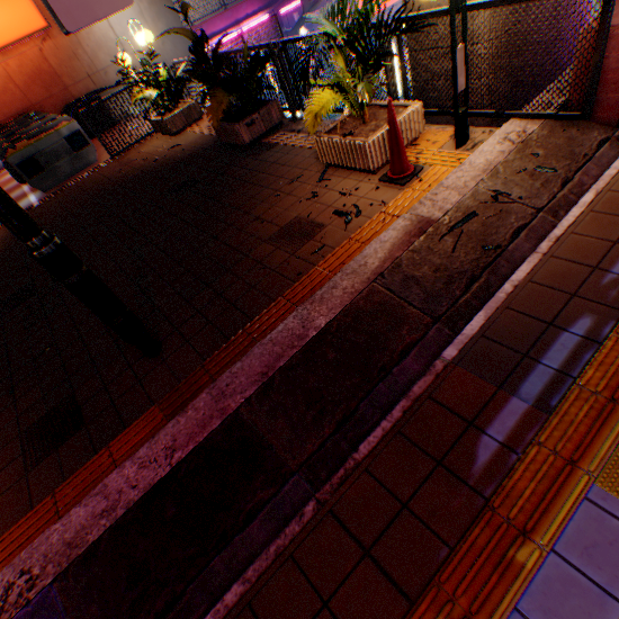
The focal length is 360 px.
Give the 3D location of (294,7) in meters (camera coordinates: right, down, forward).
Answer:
(-0.95, -18.85, 23.13)

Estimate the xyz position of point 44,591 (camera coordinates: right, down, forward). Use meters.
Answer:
(-1.73, 1.85, 2.31)

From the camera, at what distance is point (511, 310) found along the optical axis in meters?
2.87

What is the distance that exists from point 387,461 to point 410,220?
94.6 inches

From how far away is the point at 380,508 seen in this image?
2206mm

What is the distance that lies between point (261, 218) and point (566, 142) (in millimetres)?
3599

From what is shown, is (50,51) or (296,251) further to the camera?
(50,51)

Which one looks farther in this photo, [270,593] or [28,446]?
[28,446]

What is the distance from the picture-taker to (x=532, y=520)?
75.4 inches

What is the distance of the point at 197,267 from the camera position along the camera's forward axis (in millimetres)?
4599

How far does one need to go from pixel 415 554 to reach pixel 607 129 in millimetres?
4636

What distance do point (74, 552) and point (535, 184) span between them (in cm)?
500

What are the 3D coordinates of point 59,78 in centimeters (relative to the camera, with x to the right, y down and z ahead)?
(-1022, -942, 1507)

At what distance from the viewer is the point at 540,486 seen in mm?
2013

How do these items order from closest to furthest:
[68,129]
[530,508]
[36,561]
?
[530,508]
[36,561]
[68,129]

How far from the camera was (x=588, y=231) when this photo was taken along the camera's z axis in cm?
317

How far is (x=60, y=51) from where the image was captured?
583 inches

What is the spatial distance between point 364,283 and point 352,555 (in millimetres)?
2097

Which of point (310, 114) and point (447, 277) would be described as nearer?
point (447, 277)

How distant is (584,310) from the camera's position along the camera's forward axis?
105 inches

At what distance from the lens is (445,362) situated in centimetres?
275

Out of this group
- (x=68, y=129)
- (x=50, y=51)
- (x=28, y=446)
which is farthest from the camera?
(x=50, y=51)

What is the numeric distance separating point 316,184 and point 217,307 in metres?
2.37
